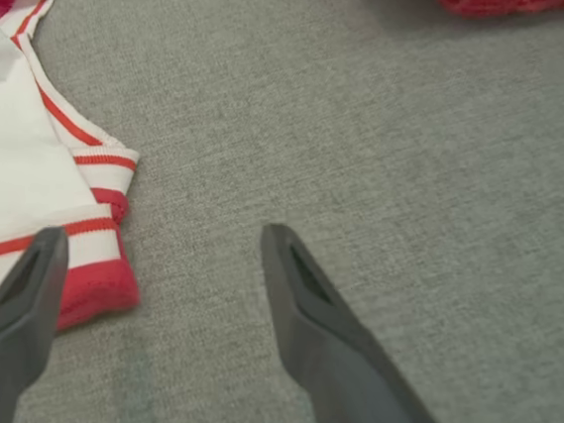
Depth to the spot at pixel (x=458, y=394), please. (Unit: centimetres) 12.8 centimetres
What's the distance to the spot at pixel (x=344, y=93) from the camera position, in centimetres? 18.1 centimetres
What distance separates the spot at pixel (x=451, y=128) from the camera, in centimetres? 17.2 centimetres
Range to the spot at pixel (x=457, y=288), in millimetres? 142 millimetres
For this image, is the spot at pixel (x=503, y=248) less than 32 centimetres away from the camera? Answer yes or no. yes
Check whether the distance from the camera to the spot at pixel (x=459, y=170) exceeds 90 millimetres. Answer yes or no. yes
